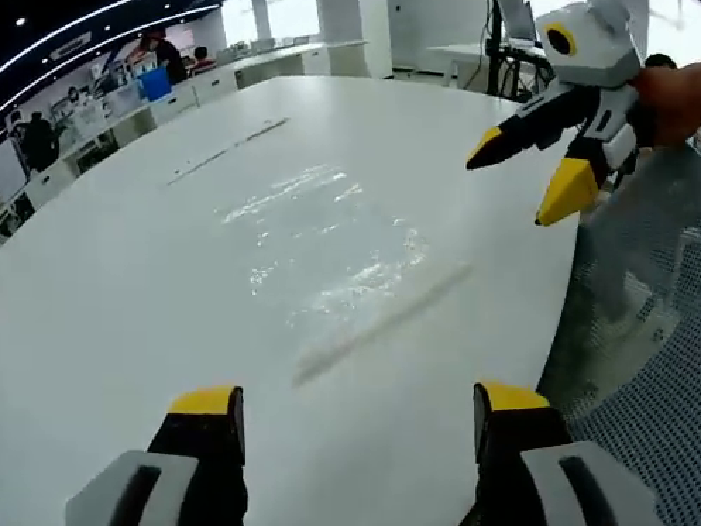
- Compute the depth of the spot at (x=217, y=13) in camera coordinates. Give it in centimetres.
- I'd estimate 430.2 cm.
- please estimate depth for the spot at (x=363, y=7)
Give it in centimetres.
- Roughly 283.7 cm.
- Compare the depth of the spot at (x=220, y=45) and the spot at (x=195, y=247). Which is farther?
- The spot at (x=220, y=45) is the more distant one.
